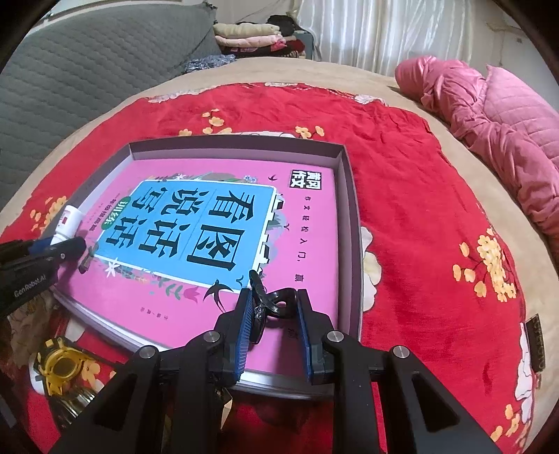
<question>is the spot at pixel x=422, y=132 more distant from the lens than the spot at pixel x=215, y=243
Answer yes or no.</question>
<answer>yes</answer>
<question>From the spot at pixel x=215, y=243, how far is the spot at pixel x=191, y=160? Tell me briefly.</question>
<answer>0.144 m</answer>
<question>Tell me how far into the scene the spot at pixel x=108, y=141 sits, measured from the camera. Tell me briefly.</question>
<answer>I'd estimate 0.311 m.</answer>
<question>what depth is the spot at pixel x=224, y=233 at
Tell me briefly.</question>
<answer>Close to 0.169 m.</answer>
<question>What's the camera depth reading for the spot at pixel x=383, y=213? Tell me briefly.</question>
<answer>It's about 0.191 m away.</answer>
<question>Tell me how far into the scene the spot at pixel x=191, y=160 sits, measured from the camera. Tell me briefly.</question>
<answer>I'd say 0.245 m.</answer>
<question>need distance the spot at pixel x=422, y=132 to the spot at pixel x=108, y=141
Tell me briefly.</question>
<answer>0.654 m</answer>
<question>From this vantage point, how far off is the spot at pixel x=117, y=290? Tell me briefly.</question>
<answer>Roughly 0.132 m from the viewpoint.</answer>
